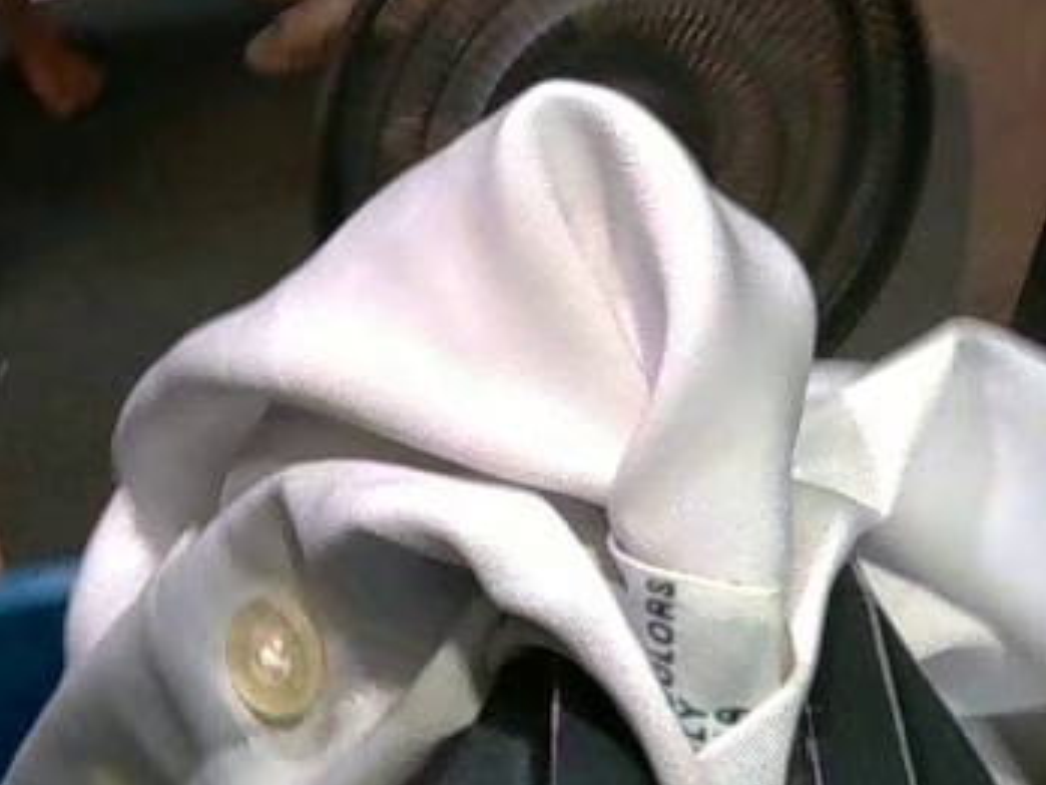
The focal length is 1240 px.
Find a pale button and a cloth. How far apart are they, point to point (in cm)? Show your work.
Pale button: pixel (275, 660), depth ≈ 10.6 cm
Cloth: pixel (536, 413), depth ≈ 9.2 cm
Difference across the image ≈ 3.1 cm
Depth difference = 10.6 - 9.2 = 1.4 cm
Distance = √(difference across the image² + depth difference²) = √(3.1² + 1.4²) = 3.4 cm
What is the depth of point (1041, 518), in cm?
11.0
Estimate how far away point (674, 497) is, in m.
0.079
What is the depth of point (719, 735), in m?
0.075
